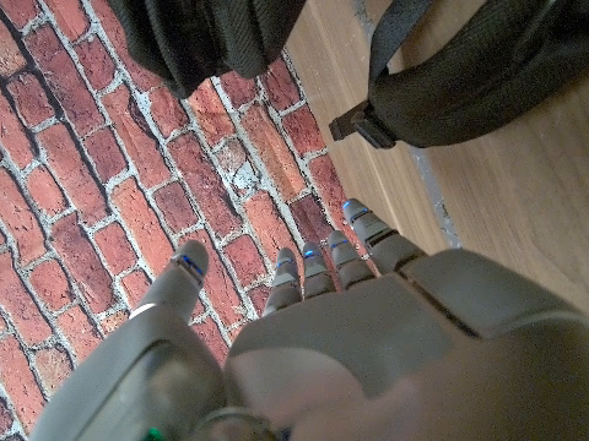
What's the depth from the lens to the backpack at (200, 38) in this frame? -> It's roughly 14.1cm from the lens.
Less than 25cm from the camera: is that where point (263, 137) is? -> No
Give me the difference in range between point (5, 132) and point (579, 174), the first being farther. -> 34.8cm more distance.
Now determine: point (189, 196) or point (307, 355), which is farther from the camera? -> Probably point (189, 196).
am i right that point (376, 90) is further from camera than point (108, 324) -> No
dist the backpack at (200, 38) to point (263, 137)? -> Approximately 36.9cm.
